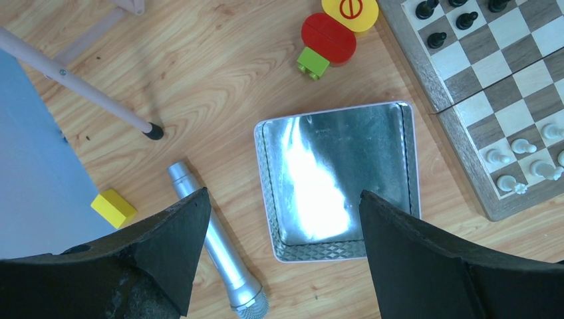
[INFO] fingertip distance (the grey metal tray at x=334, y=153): 22 centimetres
